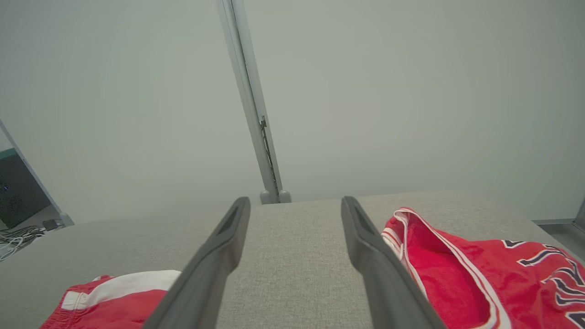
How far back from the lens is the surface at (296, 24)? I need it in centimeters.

Maybe 57.8 cm.

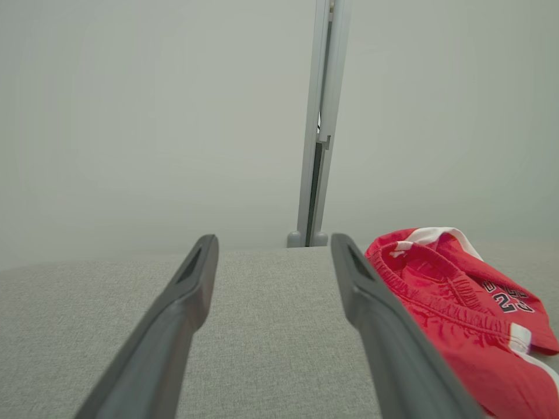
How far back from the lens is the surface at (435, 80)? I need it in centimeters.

Maybe 69.6 cm.

